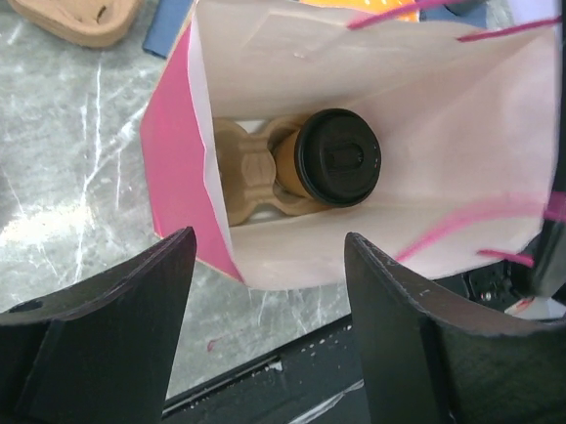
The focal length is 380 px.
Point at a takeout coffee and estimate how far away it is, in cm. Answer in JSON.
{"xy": [327, 161], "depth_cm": 33.3}
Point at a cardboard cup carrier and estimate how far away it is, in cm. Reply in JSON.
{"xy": [86, 0], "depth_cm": 37.4}
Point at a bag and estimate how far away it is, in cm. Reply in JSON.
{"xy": [457, 101], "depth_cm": 28.8}
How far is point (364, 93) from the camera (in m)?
0.34
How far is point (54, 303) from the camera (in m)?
0.08
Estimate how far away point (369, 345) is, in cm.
10.9
